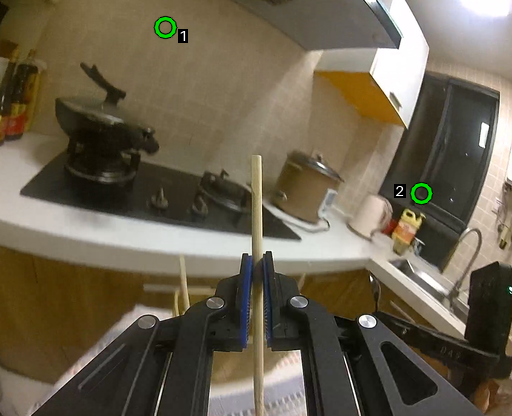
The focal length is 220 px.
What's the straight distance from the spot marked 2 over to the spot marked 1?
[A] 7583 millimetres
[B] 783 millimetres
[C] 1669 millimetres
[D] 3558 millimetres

[C]

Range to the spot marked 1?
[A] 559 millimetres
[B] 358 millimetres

[A]

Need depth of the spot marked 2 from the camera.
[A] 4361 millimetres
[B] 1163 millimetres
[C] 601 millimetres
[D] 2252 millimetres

[B]

